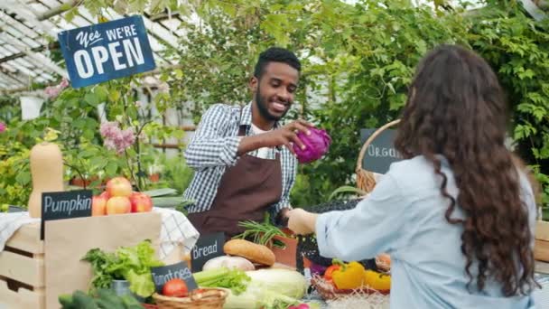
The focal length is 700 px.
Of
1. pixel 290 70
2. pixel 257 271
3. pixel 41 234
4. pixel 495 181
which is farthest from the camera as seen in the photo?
pixel 290 70

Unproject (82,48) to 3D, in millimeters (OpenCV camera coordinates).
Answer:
(-981, -542, 3584)

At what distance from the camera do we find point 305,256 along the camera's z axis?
3.11 metres

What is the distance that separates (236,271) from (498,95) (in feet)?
4.20

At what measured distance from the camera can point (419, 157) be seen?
208cm

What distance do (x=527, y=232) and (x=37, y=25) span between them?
33.7ft

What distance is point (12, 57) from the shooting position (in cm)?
1597

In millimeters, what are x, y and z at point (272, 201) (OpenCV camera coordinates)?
(-12, 239, 3605)

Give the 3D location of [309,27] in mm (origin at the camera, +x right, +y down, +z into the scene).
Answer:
(273, -996, 5504)

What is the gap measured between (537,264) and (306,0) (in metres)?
2.58

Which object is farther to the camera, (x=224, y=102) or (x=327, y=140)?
(x=224, y=102)

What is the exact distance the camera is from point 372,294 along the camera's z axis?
109 inches

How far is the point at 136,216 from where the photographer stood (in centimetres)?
280

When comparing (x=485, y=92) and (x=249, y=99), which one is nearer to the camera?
(x=485, y=92)

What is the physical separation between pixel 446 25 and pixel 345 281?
3.33 meters

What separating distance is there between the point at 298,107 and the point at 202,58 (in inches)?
41.5

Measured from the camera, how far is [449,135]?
2031mm

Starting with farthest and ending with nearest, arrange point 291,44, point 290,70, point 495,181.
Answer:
point 291,44 → point 290,70 → point 495,181

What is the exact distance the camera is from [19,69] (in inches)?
723

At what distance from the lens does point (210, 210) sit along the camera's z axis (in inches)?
140

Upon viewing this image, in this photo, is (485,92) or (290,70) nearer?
(485,92)

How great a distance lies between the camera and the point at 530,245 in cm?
212

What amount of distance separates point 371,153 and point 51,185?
64.3 inches
